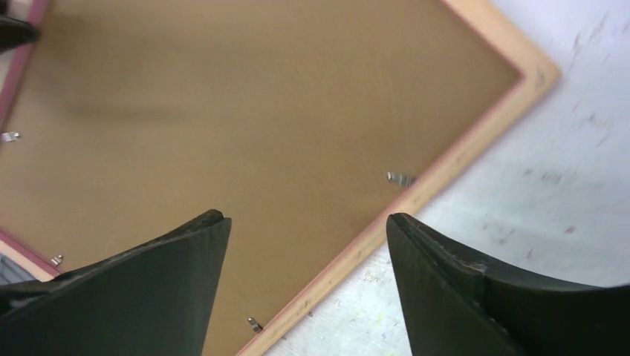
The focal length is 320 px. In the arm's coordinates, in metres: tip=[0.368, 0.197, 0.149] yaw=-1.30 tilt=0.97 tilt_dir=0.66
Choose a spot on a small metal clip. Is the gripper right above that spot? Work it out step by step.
Small metal clip: pixel (397, 178)
Spot straight below the gripper: (387, 199)
Gap right in the picture ≈ 0.008 m
Gap up in the picture ≈ 0.018 m
Picture right, in the arm's axes = (cos(yaw), sin(yaw)) = (cos(-1.30), sin(-1.30)) = (0.267, -0.964)
Picture up, in the arm's axes = (-sin(yaw), cos(yaw)) = (0.964, 0.267)
Move = gap right * picture right + gap up * picture up = 0.008 * (0.267, -0.964) + 0.018 * (0.964, 0.267) = (0.019, -0.003) m
Target = tip + move = (0.368, 0.197) + (0.019, -0.003) = (0.387, 0.194) m
Length of the move = sqrt(0.019^2 + (-0.003)^2) = 0.019 m
Lined up (within 0.02 m)? 0.019 < 0.02, so yes
